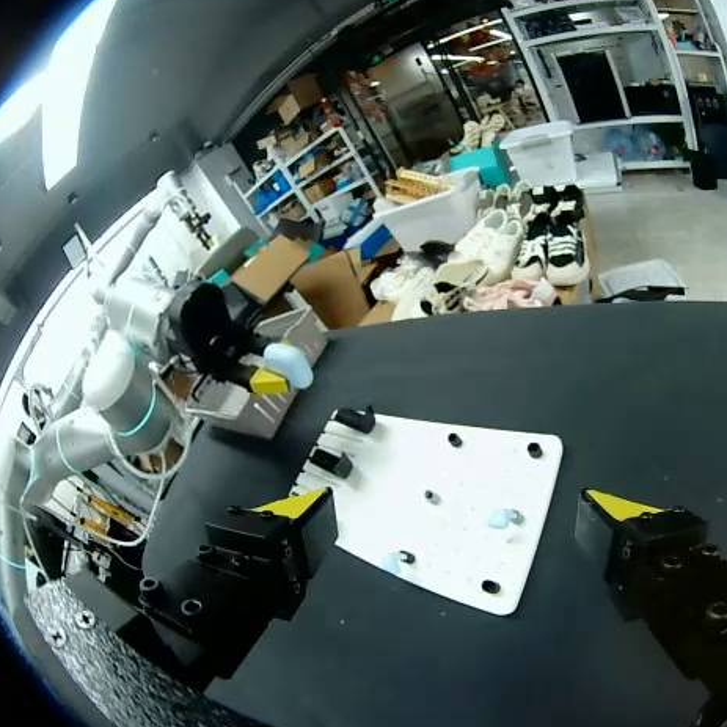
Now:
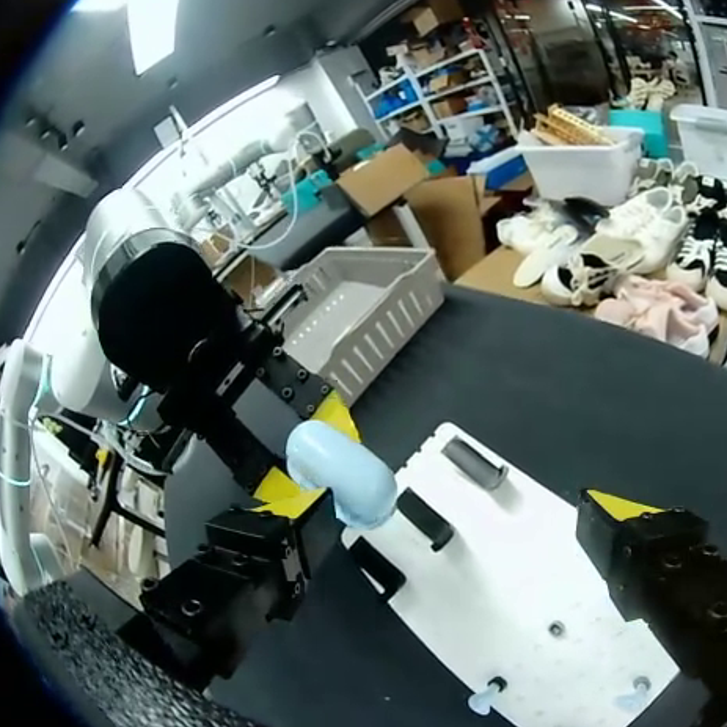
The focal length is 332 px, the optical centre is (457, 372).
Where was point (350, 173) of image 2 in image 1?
[242, 270]
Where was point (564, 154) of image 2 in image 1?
[414, 209]
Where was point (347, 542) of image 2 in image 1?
hidden
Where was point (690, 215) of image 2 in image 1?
[527, 224]
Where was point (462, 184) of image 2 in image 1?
[339, 259]
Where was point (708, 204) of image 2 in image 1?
[543, 209]
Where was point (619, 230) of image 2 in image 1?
[465, 256]
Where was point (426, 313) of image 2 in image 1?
[315, 354]
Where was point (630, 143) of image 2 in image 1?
[466, 182]
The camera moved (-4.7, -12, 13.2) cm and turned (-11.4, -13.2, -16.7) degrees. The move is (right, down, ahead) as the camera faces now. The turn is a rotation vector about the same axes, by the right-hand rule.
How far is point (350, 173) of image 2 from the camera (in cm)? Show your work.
In image 1: (242, 270)
Lens distortion: too large to triangulate
Estimated depth ≈ 111.0 cm
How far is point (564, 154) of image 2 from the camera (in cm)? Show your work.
In image 1: (414, 209)
Lens distortion: too large to triangulate
Estimated depth ≈ 84.6 cm
